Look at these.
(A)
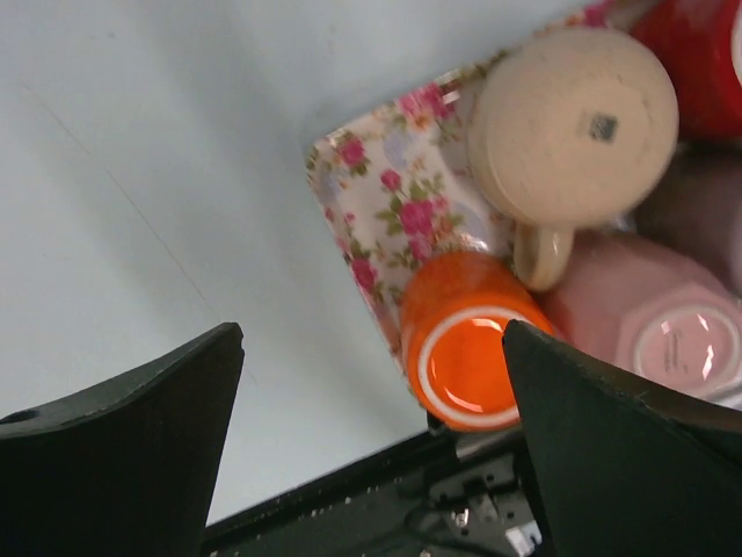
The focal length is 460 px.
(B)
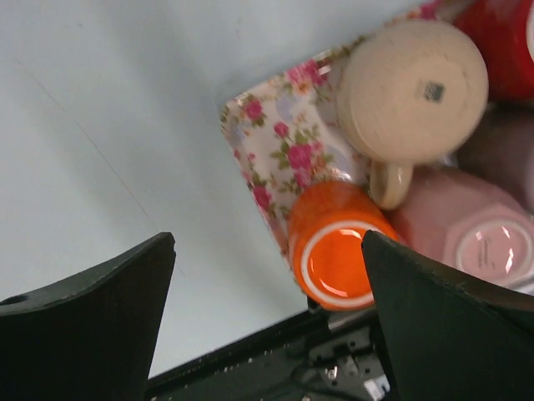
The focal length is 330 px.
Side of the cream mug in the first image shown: right.
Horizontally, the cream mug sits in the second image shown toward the right.
